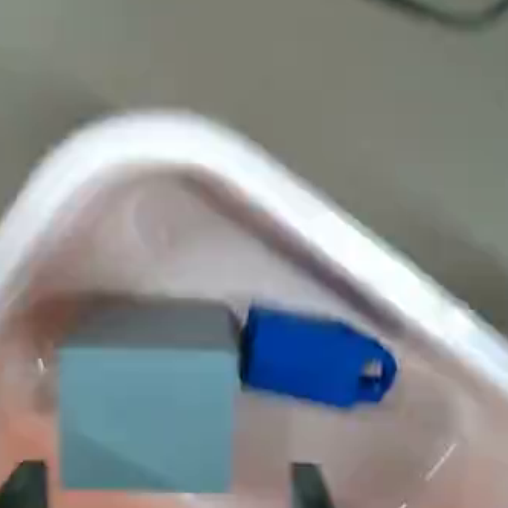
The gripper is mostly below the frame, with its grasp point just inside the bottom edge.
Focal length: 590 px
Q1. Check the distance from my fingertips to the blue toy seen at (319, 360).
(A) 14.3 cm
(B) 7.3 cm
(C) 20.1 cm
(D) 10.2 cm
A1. (C) 20.1 cm

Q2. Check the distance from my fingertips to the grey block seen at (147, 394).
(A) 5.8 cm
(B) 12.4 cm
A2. (B) 12.4 cm

